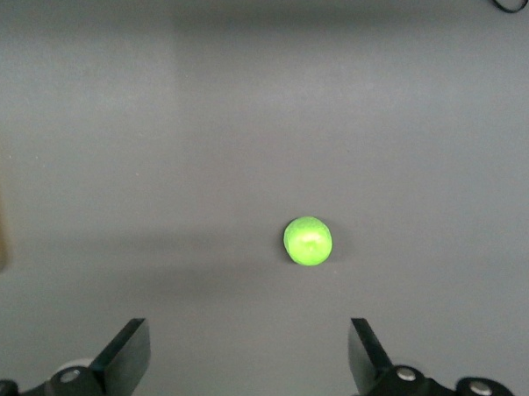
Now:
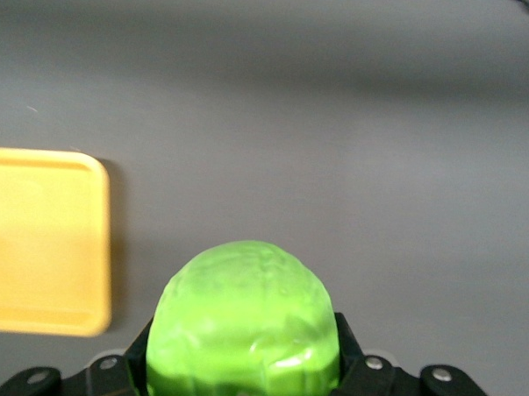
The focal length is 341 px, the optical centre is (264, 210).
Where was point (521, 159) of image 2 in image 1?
[331, 83]
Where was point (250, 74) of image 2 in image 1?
[70, 25]
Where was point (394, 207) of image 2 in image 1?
[220, 137]
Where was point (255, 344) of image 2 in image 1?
out of view
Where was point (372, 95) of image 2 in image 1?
[184, 35]
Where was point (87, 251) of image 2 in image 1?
out of view
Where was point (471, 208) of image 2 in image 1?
[291, 132]
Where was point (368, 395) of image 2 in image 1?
on the gripper
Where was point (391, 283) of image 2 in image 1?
[229, 208]
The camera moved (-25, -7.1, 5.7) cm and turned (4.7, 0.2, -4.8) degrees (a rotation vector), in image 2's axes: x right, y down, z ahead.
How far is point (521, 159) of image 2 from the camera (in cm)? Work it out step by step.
In image 1: (331, 83)
Lens distortion: small
With the camera's turn undone = (331, 83) rotated by (-4.7, -0.2, 4.8) degrees = (337, 120)
Parallax in x = 337 - 521 = -184 px
Pixels from centre = 337 - 264 = 73 px
Depth = (focal length · move right - pixels from centre · move ahead) / parallax = (341 · (-25) - 73 · 5.7) / (-184) = (-8525 - 416.1) / (-184) = -8941.1 / (-184) = 48.6 cm
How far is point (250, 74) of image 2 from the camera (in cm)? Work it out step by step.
In image 1: (70, 25)
Lens distortion: small
With the camera's turn undone = (70, 25) rotated by (-4.7, -0.2, 4.8) degrees = (91, 45)
Parallax in x = 91 - 250 = -159 px
Pixels from centre = 91 - 264 = -173 px
Depth = (focal length · move right - pixels from centre · move ahead) / parallax = (341 · (-25) - (-173) · 5.7) / (-159) = (-8525 - (-986.1)) / (-159) = -7538.9 / (-159) = 47.4 cm
